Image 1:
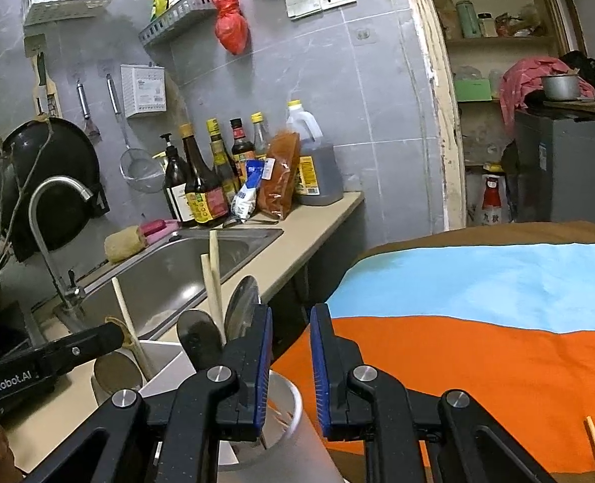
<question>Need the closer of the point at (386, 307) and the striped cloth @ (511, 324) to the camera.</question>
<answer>striped cloth @ (511, 324)</answer>
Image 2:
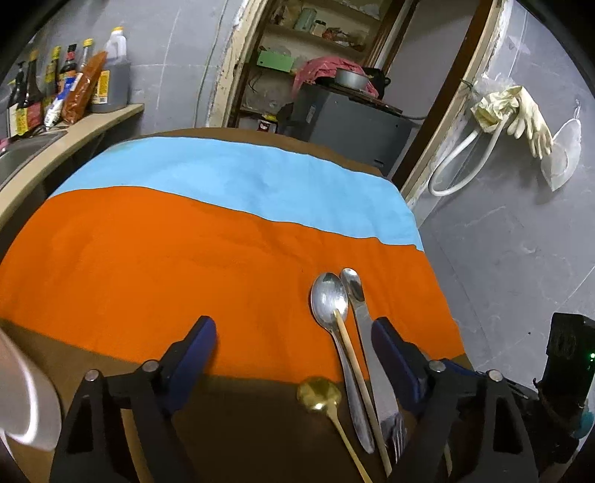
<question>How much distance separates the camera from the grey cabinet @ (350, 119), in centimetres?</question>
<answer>85.4</answer>
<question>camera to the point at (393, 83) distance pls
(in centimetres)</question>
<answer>108.7</answer>
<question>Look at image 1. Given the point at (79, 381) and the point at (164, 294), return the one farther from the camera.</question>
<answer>point at (164, 294)</answer>
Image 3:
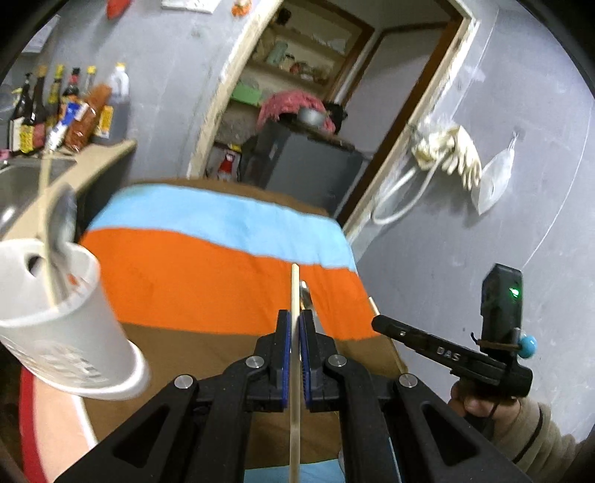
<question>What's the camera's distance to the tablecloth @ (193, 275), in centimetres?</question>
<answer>27.9</answer>
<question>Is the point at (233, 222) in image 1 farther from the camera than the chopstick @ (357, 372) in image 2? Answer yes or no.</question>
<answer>yes</answer>
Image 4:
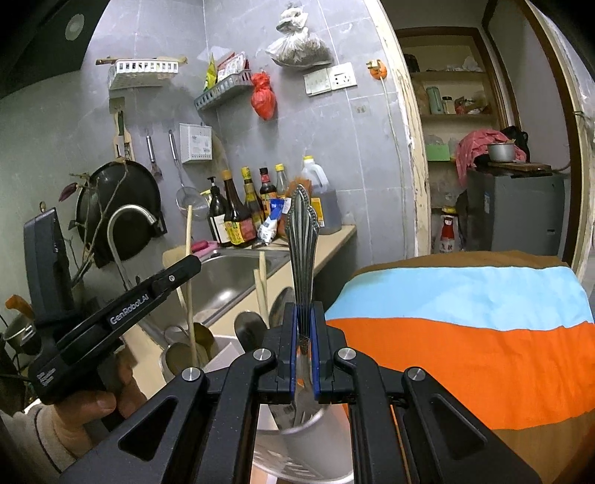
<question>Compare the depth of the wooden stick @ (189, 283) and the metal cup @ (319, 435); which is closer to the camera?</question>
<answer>metal cup</answer>
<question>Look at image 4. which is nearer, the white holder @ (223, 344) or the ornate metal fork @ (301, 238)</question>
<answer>ornate metal fork</answer>
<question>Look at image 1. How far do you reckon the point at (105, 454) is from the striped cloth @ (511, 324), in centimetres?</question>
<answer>32.7</answer>
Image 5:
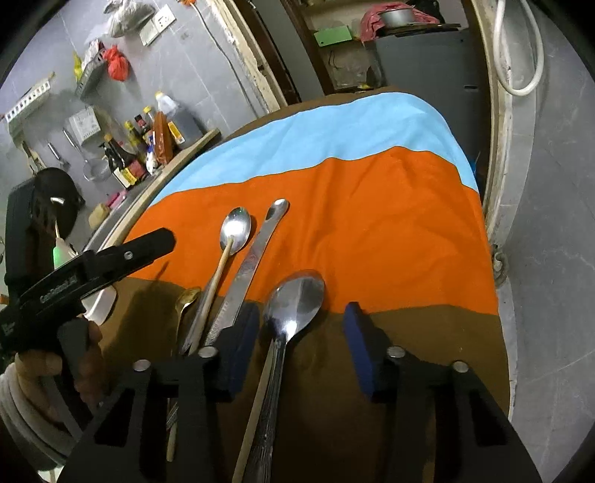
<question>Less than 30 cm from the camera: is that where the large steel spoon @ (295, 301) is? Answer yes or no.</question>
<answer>yes</answer>
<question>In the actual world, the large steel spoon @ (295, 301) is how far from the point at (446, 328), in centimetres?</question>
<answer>8.4</answer>
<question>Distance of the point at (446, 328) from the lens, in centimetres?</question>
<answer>9.1</answer>
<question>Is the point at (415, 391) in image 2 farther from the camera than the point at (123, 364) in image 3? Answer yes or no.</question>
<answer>no</answer>
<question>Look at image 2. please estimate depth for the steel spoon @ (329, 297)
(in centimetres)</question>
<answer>16.8</answer>
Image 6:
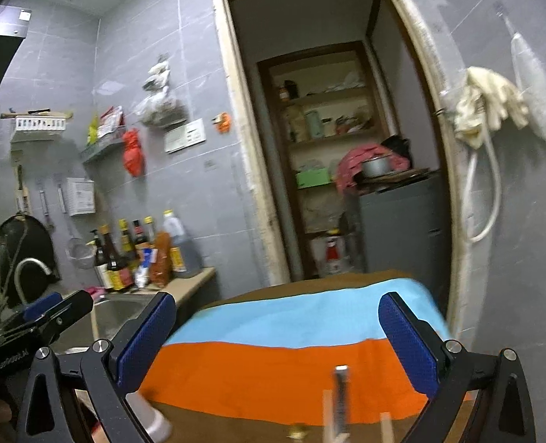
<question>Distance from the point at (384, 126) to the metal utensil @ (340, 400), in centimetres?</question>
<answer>194.0</answer>
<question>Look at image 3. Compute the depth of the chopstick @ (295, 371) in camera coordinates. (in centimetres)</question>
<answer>10.8</answer>
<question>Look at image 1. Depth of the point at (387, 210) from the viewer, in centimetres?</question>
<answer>74.5</answer>
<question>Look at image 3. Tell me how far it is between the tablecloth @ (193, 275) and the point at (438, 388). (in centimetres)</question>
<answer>84.5</answer>
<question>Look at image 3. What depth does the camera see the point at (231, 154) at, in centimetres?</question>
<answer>156.1</answer>
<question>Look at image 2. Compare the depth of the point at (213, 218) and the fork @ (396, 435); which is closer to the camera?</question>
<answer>fork @ (396, 435)</answer>
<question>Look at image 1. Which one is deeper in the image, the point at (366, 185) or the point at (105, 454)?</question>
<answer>point at (366, 185)</answer>
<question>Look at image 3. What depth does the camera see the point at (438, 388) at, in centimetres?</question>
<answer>60.0</answer>
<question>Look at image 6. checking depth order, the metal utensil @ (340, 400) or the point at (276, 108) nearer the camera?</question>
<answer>metal utensil @ (340, 400)</answer>
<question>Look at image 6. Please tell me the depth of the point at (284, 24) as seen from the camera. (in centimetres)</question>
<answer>164.7</answer>
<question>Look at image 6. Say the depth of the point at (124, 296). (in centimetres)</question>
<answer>73.6</answer>
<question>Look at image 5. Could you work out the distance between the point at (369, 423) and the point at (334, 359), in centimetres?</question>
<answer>3.8</answer>
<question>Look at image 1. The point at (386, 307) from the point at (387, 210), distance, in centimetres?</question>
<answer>46.5</answer>
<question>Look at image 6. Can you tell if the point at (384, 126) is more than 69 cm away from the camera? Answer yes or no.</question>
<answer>yes</answer>
